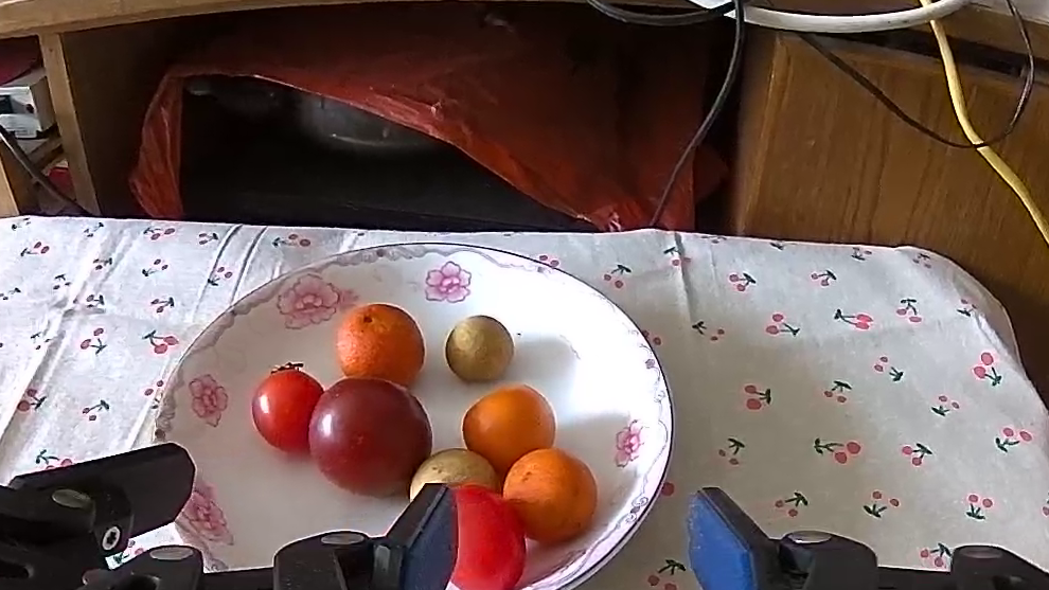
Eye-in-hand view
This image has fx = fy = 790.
- If the cherry-print cloth at pixel (852, 391) were slid straight up to the top edge of the photo, would it still be in the right half?
= yes
- If the cherry-print cloth at pixel (852, 391) were shoved to the left across the picture, would it head toward the edge or the middle?
= the middle
